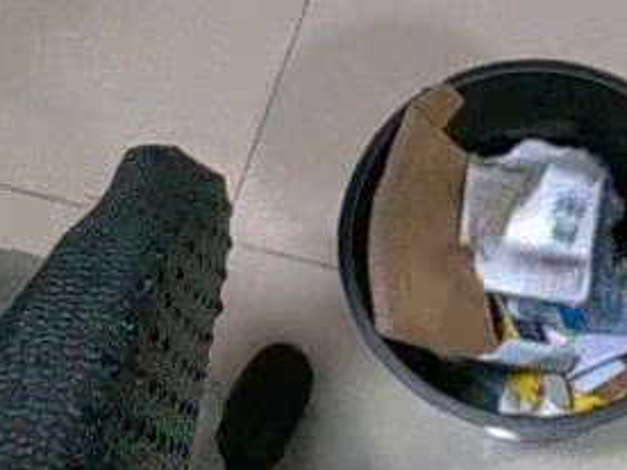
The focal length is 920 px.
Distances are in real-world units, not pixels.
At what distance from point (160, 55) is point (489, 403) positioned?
51.7 cm

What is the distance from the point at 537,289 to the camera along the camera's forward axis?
682 millimetres

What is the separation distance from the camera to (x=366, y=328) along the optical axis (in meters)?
0.622

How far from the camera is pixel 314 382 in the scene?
2.749ft

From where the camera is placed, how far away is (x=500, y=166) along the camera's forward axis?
0.708 metres

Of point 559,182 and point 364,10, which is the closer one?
point 559,182

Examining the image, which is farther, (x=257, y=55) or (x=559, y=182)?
(x=257, y=55)

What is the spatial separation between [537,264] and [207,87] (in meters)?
0.423

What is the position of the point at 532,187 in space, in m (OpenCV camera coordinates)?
(0.166, -0.036, 0.681)

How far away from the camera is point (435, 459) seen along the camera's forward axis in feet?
2.592

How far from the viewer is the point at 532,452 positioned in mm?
773

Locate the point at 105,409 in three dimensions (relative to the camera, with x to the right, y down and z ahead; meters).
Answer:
(-0.015, 0.012, 0.068)

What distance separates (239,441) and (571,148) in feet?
1.167

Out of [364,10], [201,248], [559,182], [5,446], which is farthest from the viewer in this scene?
[364,10]

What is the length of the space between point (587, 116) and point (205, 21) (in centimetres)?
47.3

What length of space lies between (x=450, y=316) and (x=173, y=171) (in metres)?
0.601

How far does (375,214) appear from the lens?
63.1cm

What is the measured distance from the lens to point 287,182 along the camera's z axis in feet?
2.946

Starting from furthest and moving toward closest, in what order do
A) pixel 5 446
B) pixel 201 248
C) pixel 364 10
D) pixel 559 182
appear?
pixel 364 10 → pixel 559 182 → pixel 201 248 → pixel 5 446

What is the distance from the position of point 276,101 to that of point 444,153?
0.289 metres

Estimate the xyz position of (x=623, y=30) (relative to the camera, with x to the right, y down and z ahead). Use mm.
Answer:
(304, -199, 861)

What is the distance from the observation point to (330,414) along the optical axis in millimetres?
825

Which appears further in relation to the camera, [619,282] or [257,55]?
[257,55]
